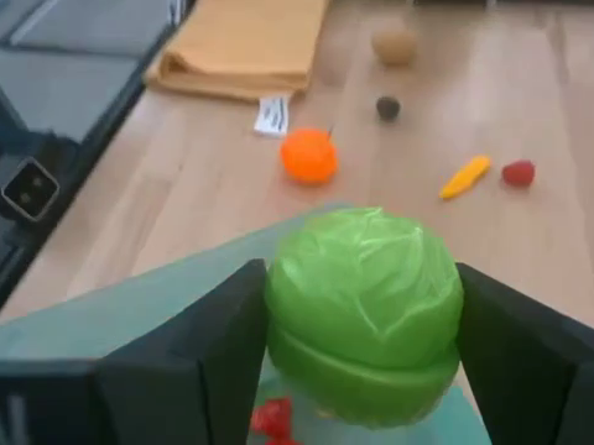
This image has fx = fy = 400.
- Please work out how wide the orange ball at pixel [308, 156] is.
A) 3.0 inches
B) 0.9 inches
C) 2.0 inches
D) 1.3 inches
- C
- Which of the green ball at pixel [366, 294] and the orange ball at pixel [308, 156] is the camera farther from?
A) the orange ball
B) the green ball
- A
